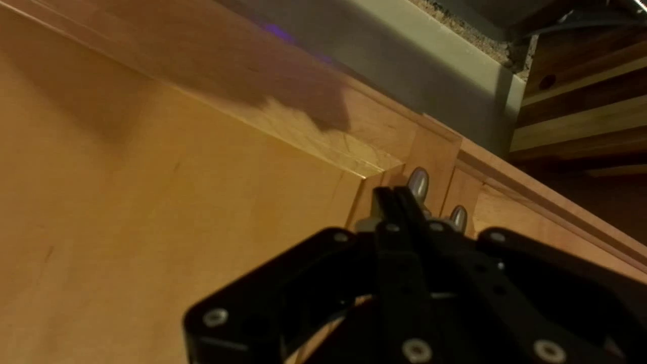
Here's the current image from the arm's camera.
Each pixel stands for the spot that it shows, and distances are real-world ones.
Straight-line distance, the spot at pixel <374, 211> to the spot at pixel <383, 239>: 4.3 centimeters.
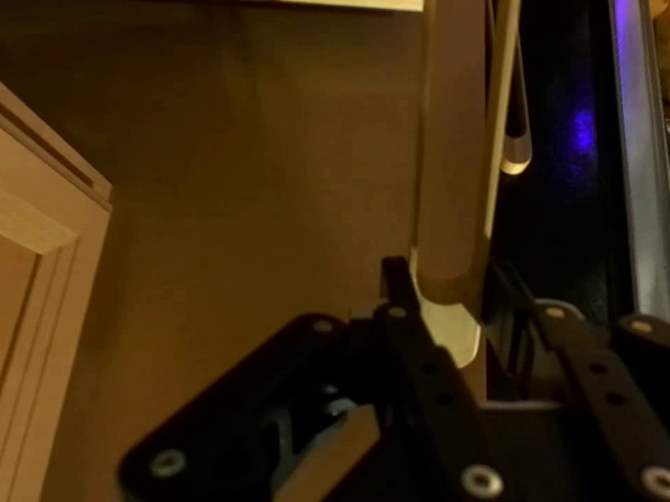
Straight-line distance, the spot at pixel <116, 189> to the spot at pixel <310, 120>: 17.1 centimeters.
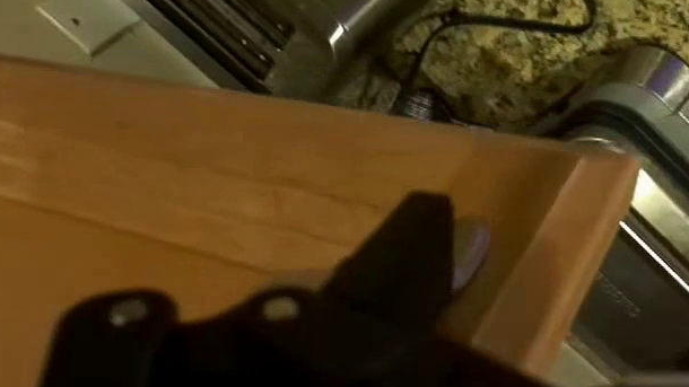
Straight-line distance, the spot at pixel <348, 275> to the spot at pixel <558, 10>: 71.5 centimeters.
